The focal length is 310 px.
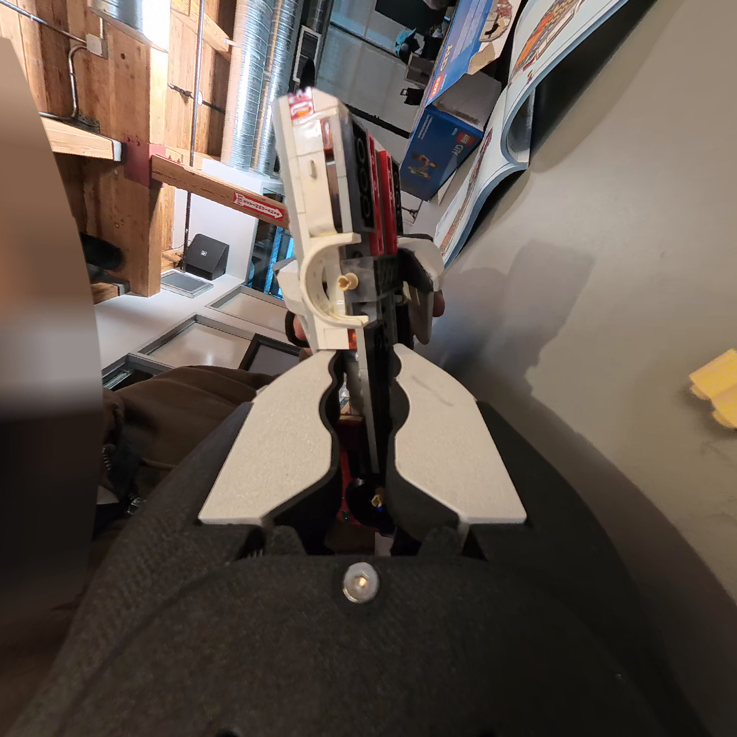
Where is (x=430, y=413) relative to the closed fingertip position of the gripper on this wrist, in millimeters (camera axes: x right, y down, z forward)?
(19, 22, -55)

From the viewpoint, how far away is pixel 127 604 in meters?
0.05

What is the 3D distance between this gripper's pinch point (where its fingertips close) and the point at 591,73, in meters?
0.21

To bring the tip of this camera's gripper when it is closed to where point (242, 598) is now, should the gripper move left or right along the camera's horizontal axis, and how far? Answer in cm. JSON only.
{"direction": "left", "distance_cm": 1.9}

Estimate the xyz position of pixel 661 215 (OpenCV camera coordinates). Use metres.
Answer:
(0.102, -0.053, 0.107)

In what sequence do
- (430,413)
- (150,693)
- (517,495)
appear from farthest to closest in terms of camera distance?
(430,413)
(517,495)
(150,693)

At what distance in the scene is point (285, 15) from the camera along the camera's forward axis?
385.1 centimetres

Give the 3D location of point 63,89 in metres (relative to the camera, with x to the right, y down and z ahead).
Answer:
(-2.303, -2.111, 2.338)

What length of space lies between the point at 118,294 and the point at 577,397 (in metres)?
4.04

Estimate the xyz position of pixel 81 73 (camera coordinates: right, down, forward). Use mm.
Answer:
(-2181, -2245, 2353)

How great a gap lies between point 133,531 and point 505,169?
286 millimetres

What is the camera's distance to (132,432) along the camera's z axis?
295 mm

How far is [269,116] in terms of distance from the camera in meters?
4.33

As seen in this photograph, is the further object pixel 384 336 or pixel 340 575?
pixel 384 336

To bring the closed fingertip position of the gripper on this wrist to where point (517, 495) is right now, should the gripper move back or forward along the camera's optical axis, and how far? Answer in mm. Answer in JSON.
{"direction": "back", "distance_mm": 77}

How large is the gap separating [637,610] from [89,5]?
3078mm

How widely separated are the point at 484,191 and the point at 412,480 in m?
0.26

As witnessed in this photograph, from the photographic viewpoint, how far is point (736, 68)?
9.8 cm

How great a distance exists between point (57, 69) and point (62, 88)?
106mm

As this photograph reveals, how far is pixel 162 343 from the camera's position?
2.85 metres

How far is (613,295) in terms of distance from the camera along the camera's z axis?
11.5 centimetres

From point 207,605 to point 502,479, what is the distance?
0.06m

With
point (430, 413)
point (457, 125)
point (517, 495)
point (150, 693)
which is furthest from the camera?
point (457, 125)

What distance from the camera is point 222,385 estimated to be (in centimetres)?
37.9

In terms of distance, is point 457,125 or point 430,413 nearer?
point 430,413

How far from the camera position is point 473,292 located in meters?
0.24

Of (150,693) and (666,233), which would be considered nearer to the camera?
(150,693)
